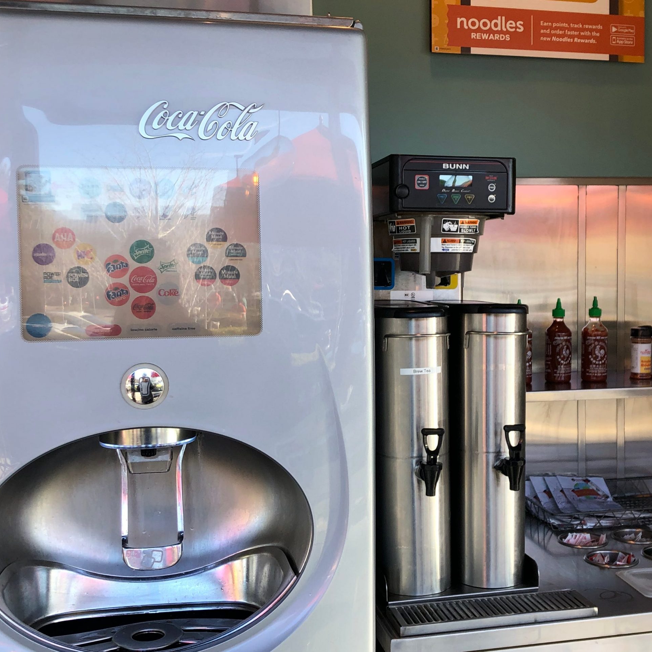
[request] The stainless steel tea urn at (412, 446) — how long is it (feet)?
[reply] ~1.7 feet
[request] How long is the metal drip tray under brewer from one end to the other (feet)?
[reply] ~1.3 feet
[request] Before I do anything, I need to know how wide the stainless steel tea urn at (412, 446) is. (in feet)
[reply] ~0.4 feet
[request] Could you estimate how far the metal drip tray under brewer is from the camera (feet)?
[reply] ~6.9 feet
